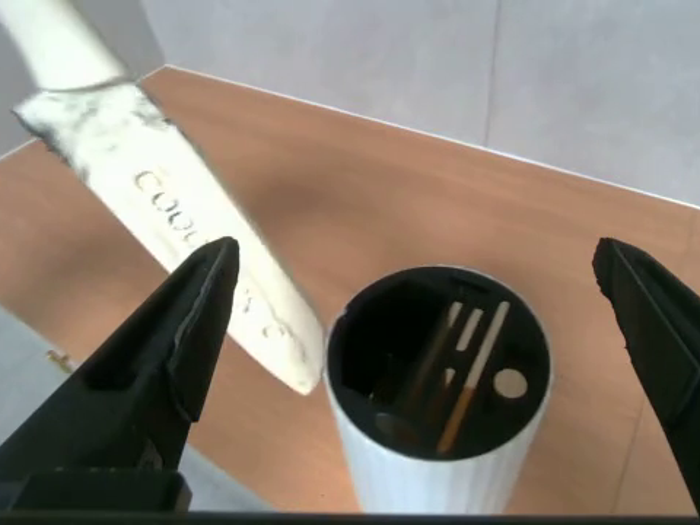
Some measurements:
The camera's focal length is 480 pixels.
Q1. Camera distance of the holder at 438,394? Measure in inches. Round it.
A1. 12 inches

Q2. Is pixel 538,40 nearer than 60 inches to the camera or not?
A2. yep

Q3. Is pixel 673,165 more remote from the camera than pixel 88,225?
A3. nope

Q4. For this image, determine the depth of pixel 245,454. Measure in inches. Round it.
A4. 20 inches

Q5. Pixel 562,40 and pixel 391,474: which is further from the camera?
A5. pixel 562,40

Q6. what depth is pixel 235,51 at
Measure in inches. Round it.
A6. 38 inches

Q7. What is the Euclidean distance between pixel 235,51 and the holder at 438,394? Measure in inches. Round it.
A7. 35 inches

